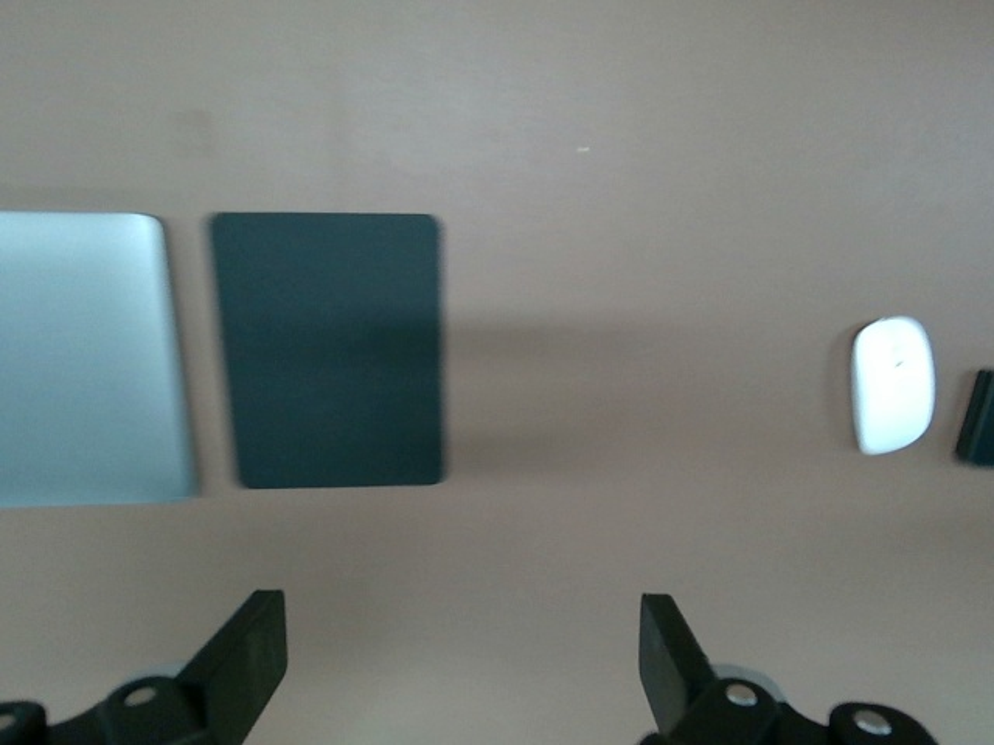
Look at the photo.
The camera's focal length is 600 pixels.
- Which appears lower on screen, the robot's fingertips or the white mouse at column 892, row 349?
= the robot's fingertips
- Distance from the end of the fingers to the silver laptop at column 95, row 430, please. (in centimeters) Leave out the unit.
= 39.5
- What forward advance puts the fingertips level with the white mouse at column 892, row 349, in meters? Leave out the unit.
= 0.309
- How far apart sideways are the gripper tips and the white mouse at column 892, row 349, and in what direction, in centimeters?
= right by 31.5
